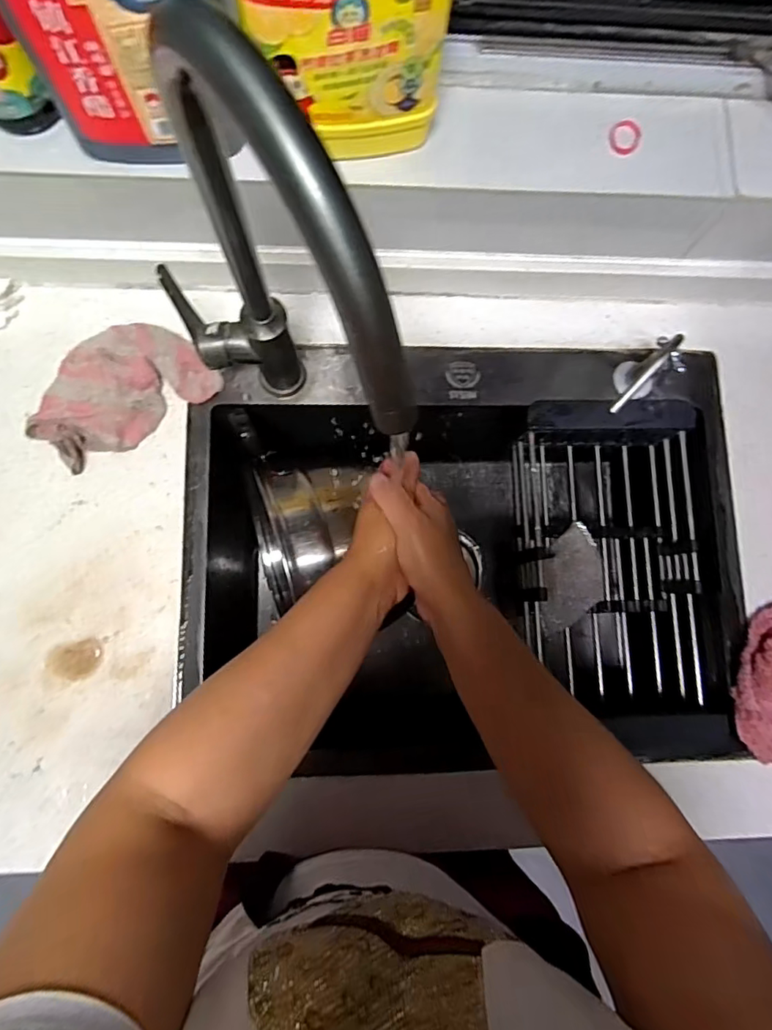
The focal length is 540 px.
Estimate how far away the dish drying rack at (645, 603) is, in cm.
61.2
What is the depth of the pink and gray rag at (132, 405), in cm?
54.7
